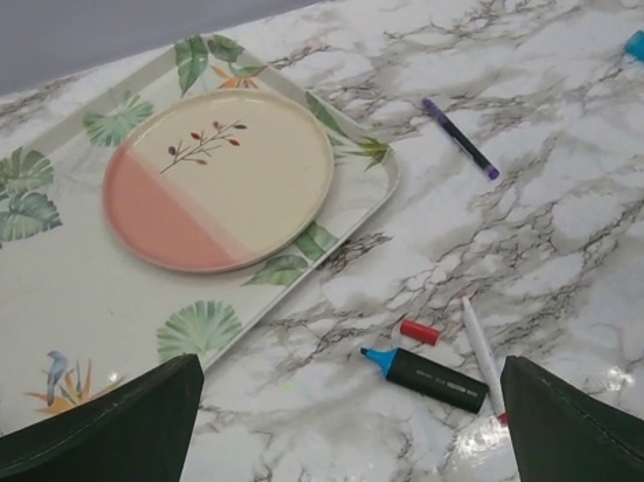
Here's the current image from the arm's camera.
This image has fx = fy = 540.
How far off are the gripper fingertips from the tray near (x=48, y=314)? 39.7 cm
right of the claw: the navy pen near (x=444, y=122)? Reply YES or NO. YES
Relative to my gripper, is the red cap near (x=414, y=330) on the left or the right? right
